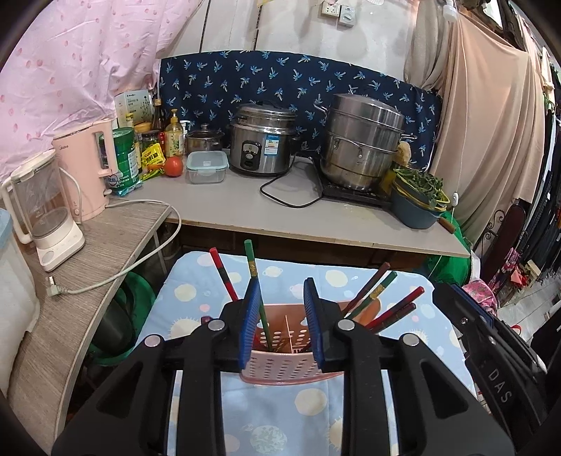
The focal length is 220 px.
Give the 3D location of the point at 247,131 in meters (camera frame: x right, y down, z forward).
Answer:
(-0.120, -0.336, 0.699)

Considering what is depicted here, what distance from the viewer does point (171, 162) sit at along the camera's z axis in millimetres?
695

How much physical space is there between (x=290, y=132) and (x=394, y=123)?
1.237 feet

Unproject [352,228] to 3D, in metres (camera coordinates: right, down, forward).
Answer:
(0.214, 0.002, 0.620)

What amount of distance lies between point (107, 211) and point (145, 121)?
0.60m

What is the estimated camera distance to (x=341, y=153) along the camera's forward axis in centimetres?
67.7

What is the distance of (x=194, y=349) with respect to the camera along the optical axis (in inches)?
2.39

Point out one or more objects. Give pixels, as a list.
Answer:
- spotted blue cloth (308, 414)

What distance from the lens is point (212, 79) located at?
2.655 feet

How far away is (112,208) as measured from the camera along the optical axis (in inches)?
18.48

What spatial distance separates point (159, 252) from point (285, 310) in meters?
0.51

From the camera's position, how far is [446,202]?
1.957ft

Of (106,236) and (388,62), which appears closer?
(106,236)

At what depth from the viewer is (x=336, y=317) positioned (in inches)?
3.28

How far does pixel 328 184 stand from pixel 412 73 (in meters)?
0.87

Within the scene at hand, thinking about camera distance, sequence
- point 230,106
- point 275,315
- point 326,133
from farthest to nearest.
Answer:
point 230,106 → point 326,133 → point 275,315

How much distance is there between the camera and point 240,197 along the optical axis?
66.3 cm

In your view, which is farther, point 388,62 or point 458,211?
point 458,211
